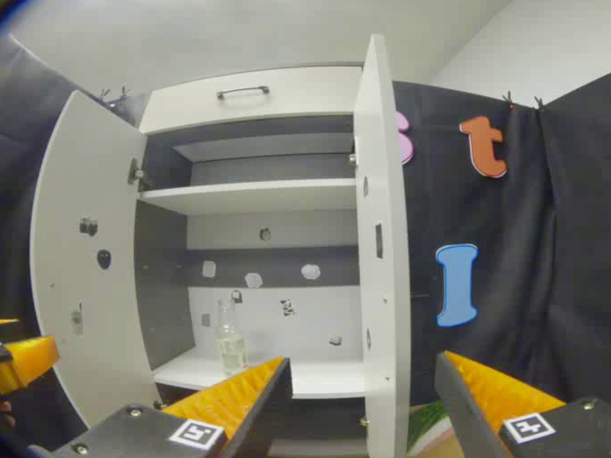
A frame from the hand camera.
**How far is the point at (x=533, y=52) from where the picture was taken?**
roughly 37.9 inches

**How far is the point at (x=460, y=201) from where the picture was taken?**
roughly 34.4 inches

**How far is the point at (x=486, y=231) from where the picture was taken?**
roughly 33.9 inches

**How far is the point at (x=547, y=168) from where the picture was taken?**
roughly 34.1 inches

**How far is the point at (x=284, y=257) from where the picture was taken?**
roughly 32.0 inches

